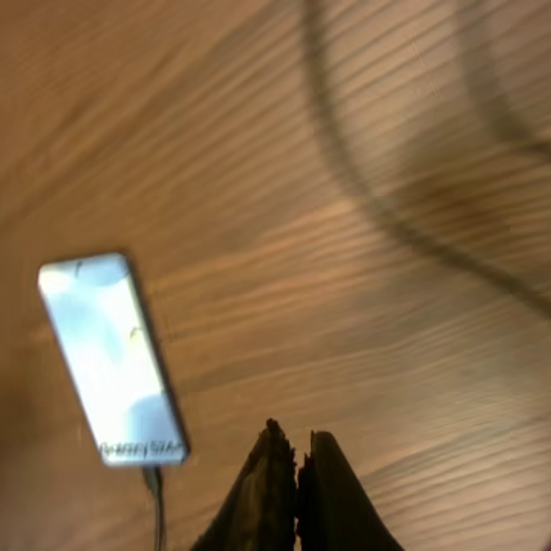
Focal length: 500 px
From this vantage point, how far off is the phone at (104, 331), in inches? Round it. around 13 inches
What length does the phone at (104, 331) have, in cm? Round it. around 16 centimetres
